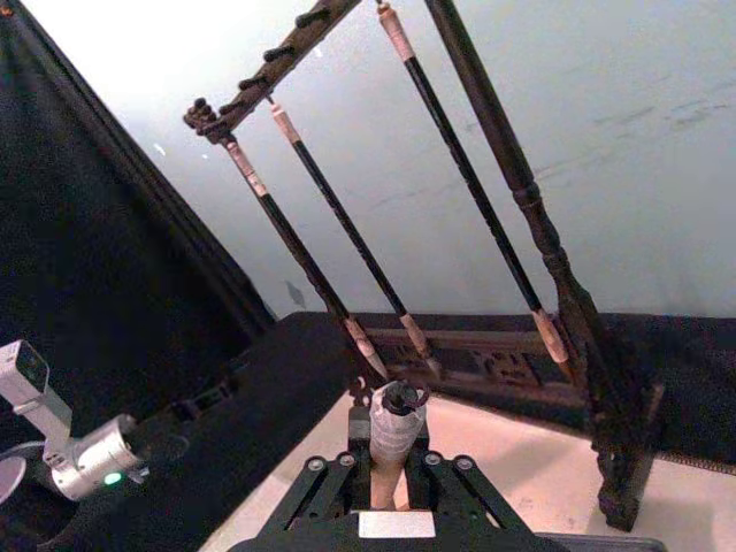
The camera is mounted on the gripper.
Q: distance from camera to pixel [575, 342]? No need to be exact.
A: About 263 millimeters.
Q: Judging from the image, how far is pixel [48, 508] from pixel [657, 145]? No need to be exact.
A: approx 632 millimeters
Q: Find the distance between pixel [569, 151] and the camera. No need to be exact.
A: That's 366 millimeters.
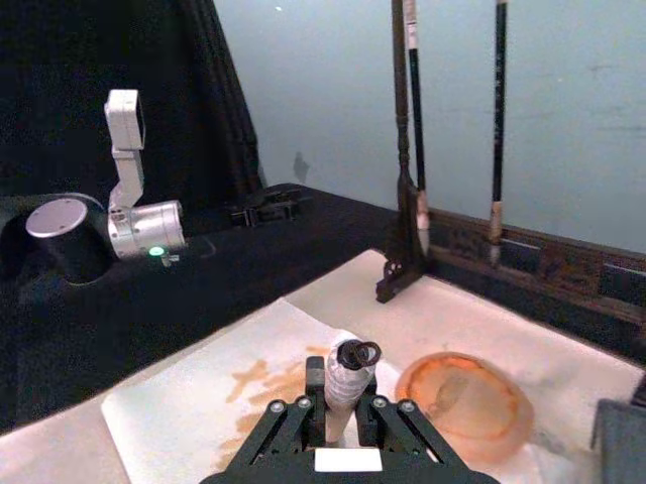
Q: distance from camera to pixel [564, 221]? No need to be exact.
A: About 481 millimeters.
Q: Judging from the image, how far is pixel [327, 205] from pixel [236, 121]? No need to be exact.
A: approx 400 millimeters
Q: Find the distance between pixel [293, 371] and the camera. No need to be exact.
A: That's 393 millimeters.
